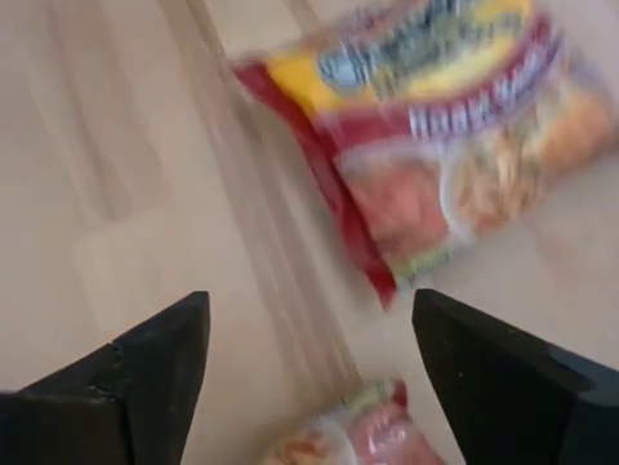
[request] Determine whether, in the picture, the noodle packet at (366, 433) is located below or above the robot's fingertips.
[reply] below
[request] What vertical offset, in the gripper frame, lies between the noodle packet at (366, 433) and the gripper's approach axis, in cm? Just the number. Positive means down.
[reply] 5.8
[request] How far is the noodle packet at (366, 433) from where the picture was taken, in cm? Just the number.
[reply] 14.3
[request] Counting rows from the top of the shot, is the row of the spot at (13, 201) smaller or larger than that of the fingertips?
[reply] smaller
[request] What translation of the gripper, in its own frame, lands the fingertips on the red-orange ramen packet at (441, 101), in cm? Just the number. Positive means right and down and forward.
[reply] 5.7, -4.7, 7.7
